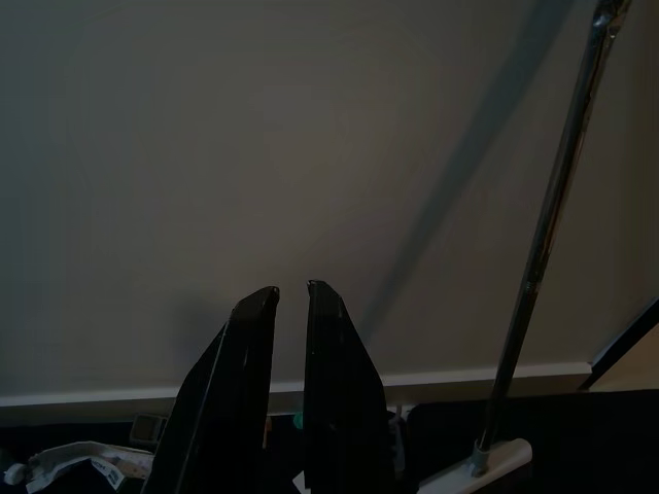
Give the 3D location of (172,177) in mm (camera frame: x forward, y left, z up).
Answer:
(399, 153, 63)

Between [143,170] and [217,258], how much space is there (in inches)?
5.07

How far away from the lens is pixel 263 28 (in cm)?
31.8

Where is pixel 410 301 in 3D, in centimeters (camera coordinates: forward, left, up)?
(55.7, -10.5, -7.8)

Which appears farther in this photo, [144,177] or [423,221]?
[423,221]

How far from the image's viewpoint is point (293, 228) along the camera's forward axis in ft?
1.493

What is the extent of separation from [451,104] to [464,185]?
0.096 meters

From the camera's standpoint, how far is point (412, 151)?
1.334 ft

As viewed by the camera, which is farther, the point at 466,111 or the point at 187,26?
the point at 466,111

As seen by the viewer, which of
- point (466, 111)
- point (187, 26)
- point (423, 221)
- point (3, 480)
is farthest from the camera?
point (3, 480)

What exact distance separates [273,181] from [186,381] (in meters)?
0.348

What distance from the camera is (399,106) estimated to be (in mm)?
374

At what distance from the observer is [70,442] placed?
26.83 inches

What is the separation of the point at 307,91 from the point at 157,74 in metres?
0.122

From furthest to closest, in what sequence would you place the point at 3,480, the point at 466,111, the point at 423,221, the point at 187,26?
the point at 3,480, the point at 423,221, the point at 466,111, the point at 187,26

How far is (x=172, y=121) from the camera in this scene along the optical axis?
0.362 m

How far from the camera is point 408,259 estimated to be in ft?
1.658

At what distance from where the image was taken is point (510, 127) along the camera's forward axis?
1.310 ft

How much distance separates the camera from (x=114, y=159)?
1.248ft

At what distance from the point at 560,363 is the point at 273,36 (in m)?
0.733

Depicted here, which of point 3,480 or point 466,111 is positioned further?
point 3,480

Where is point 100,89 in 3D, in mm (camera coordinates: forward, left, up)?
(337, 188, 125)

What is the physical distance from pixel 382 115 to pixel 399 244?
6.44 inches
